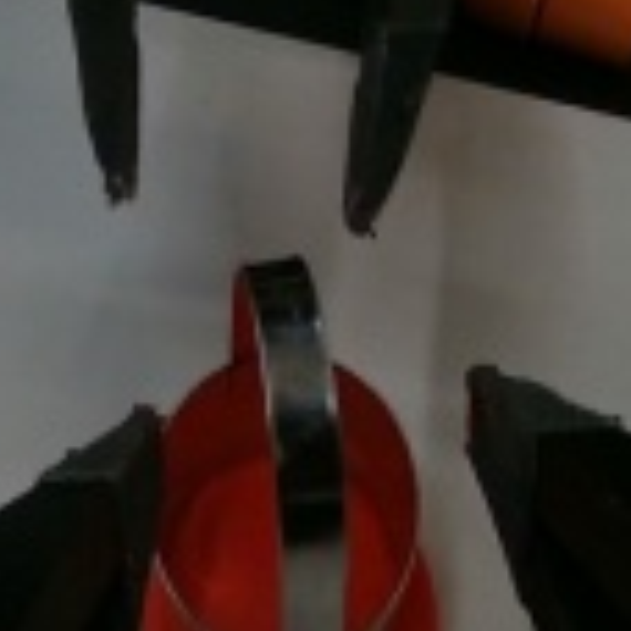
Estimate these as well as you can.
(1) How far from the surface at (174, 13) is the surface at (174, 30)?
Solution: 0.009 meters.
(2) How far is the surface at (428, 478) from where the picture was taken?
A. 0.145 meters
B. 0.254 meters
Solution: B.
(3) Depth estimate for the surface at (163, 113), please.
A. 0.219 meters
B. 0.325 meters
C. 0.483 meters
Solution: B.
(4) Which of the surface at (52, 489) and the surface at (345, 323) is at the greater distance from the camera?
A. the surface at (345, 323)
B. the surface at (52, 489)
Solution: A.
